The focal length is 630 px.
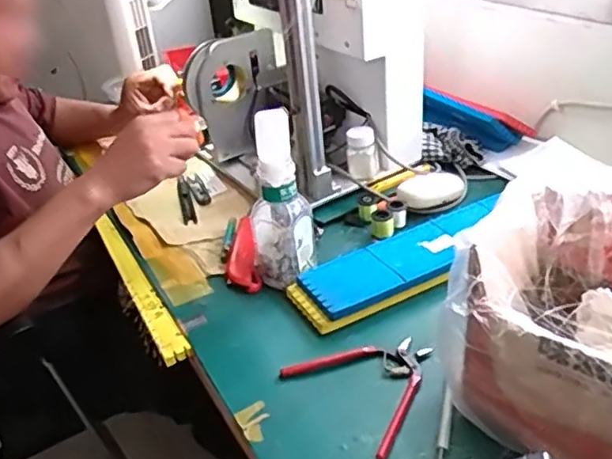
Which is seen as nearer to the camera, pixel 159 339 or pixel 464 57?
pixel 159 339

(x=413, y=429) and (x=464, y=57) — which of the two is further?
(x=464, y=57)

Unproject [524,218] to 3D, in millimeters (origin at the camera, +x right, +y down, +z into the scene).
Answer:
(178, -9, 521)

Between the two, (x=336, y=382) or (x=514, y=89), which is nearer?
(x=336, y=382)

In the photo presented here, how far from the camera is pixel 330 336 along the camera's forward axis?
0.667 meters

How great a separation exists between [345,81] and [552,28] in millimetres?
353

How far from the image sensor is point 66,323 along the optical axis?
86.1 cm

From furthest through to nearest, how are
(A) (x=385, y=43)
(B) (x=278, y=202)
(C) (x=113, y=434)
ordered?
1. (C) (x=113, y=434)
2. (A) (x=385, y=43)
3. (B) (x=278, y=202)

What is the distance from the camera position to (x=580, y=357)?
1.506 feet

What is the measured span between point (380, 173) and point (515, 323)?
0.442 metres

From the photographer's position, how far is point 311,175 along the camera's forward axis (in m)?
0.838

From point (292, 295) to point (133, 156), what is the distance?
232 millimetres

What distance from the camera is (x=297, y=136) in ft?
2.676

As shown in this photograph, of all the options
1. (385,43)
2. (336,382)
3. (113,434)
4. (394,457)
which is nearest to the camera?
(394,457)

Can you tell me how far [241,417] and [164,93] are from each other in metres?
0.575

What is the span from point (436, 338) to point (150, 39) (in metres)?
1.010

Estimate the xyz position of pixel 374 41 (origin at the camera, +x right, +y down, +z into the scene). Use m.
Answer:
(0.086, -0.238, 0.791)

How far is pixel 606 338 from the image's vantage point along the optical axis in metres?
0.523

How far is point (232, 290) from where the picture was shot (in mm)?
730

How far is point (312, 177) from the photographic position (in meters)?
0.839

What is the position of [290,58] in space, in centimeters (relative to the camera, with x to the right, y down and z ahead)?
(-1.9, -21.3, 77.9)

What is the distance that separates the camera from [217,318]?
0.692 metres

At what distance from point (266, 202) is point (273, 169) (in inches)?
2.28
